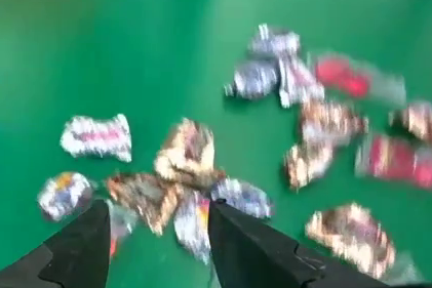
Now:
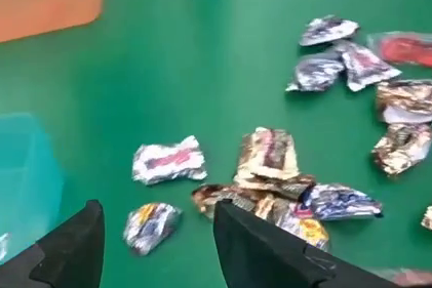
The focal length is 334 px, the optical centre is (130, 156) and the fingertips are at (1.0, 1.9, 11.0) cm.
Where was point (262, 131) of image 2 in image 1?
[187, 123]
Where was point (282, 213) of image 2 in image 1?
[186, 200]
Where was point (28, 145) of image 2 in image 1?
out of view
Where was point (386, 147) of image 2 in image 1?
[294, 155]
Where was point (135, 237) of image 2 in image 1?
[49, 203]
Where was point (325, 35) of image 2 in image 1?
[270, 43]
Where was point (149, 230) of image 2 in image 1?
[63, 197]
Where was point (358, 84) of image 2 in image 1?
[287, 95]
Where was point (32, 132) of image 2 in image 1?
out of view
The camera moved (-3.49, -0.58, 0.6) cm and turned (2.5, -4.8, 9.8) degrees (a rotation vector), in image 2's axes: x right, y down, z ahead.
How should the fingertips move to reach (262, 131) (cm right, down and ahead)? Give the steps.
Match in image 1: (187, 123)
Lens distortion: small
Corrected for the turn = (187, 123) rotated by (-2.5, 4.8, -9.8) degrees = (211, 125)
Disparity in x = 211 - 262 = -51 px
Pixels from centre = 211 - 130 = 81 px
Depth = (focal length · move right - pixels from centre · move ahead) / disparity = (334 · (-3.49) - 81 · 0.6) / (-51) = (-1165.66 - 48.6) / (-51) = -1214.26 / (-51) = 23.8 cm
Right of the camera = (x - centre x) · depth / focal length = (262 - 130) · 23.8 / 334 = 9.4 cm
Down from the camera = (y - centre y) · depth / focal length = (131 - 156) · 23.8 / 334 = -1.8 cm
From the fingertips = (right, down, depth) - fingertips = (9.4, -1.8, 23.8) - (1.0, 1.9, 11.0) = (8.4, -3.7, 12.8) cm
Would closing now pinch that exact spot? no
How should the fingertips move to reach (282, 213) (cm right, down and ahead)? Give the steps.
Match in image 1: (186, 200)
Lens distortion: small
Corrected for the turn = (186, 200) rotated by (-2.5, 4.8, -9.8) degrees = (224, 203)
Disparity in x = 224 - 282 = -58 px
Pixels from centre = 224 - 130 = 94 px
Depth = (focal length · move right - pixels from centre · move ahead) / disparity = (334 · (-3.49) - 94 · 0.6) / (-58) = (-1165.66 - 56.4) / (-58) = -1222.06 / (-58) = 21.1 cm
Right of the camera ≈ 9.8 cm
Down from the camera ≈ 3.6 cm
From the fingertips = (right, down, depth) - fingertips = (9.8, 3.6, 21.1) - (1.0, 1.9, 11.0) = (8.8, 1.7, 10.1) cm
Would closing now pinch that exact spot? no
